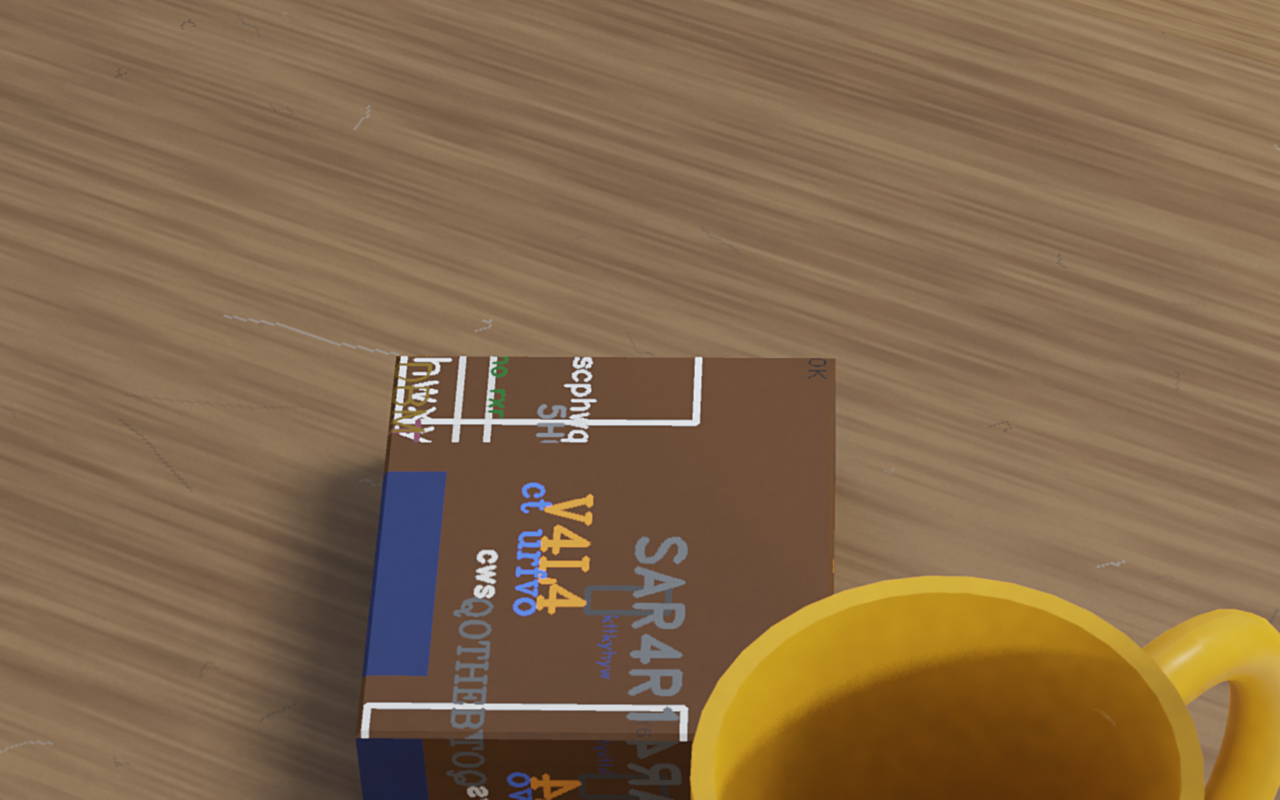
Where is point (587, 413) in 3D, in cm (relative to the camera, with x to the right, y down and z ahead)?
(-0.9, 0.2, 72.4)

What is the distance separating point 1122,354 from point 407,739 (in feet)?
0.52

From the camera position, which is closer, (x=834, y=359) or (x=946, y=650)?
(x=946, y=650)

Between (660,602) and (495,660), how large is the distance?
0.03 meters

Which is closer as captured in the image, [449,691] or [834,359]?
[449,691]

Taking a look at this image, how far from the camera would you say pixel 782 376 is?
728 mm

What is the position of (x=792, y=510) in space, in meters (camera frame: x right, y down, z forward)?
(0.024, 0.018, 0.707)

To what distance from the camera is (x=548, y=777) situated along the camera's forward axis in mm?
684

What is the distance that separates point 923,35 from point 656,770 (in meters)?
0.20

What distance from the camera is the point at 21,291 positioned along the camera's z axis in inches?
30.87

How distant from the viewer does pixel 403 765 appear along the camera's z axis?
0.68 m

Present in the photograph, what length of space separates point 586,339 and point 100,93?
11.3 centimetres

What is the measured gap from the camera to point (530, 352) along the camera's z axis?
2.525ft

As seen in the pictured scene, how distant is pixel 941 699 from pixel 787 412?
0.367ft

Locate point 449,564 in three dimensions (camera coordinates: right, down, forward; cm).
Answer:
(-3.0, 2.6, 70.2)

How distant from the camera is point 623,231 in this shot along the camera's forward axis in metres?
0.79

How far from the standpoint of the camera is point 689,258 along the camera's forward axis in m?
0.78

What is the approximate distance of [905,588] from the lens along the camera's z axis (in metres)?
0.60

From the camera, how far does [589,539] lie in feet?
2.31

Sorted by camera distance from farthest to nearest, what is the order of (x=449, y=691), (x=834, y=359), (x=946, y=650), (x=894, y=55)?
(x=894, y=55) > (x=834, y=359) > (x=449, y=691) > (x=946, y=650)

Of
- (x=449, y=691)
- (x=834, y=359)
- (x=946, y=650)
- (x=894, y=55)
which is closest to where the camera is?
(x=946, y=650)

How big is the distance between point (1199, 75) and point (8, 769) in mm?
259

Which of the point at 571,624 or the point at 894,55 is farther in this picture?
the point at 894,55
